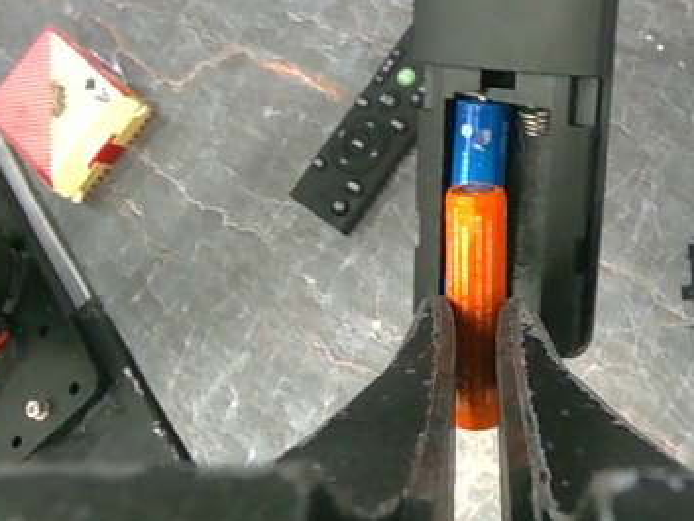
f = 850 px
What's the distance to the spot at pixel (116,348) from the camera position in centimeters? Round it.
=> 46
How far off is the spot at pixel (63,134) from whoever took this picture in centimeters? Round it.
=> 49
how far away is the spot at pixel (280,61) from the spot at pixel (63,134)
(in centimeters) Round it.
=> 13
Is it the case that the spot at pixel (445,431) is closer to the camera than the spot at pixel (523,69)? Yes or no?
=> Yes
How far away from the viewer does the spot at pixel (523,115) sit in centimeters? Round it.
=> 15
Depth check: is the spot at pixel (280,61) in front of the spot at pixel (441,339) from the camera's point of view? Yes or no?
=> No
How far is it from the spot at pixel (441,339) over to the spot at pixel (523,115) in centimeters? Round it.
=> 5
